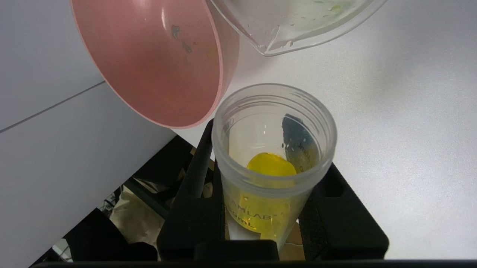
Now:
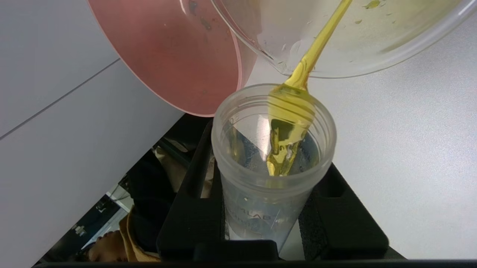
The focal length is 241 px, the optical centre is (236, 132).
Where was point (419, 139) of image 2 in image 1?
[384, 149]
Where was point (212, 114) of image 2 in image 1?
[192, 126]
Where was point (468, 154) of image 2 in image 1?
[427, 160]
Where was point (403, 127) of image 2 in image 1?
[369, 138]
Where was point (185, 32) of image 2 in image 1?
[166, 54]
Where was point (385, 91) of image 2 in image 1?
[351, 104]
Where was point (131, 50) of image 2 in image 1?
[112, 67]
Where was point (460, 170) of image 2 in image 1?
[423, 177]
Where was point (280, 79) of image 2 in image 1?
hidden
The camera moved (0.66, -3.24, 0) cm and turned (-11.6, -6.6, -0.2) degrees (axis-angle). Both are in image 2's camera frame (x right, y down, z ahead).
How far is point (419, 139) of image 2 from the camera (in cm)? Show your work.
Match in image 1: (384, 149)
Lens distortion: small
With the camera's turn undone = (384, 149) rotated by (11.6, 6.6, 0.2) degrees = (427, 100)
Parallax in y = 100 − 139 = -39 px
Pixels from centre = 100 − 132 = -32 px
Depth = (focal length × move down − pixels from centre × move ahead) / parallax = (241 × (-3.24) − (-32) × 0) / (-39) = (-780.84 − 0) / (-39) = -780.84 / (-39) = 20.0 cm
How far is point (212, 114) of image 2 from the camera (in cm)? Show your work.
Match in image 1: (192, 126)
Lens distortion: small
With the camera's turn undone = (192, 126) rotated by (11.6, 6.6, 0.2) degrees = (220, 77)
Parallax in y = 77 − 114 = -37 px
Pixels from centre = 77 − 132 = -55 px
Depth = (focal length × move down − pixels from centre × move ahead) / parallax = (241 × (-3.24) − (-55) × 0) / (-37) = (-780.84 − 0) / (-37) = -780.84 / (-37) = 21.1 cm
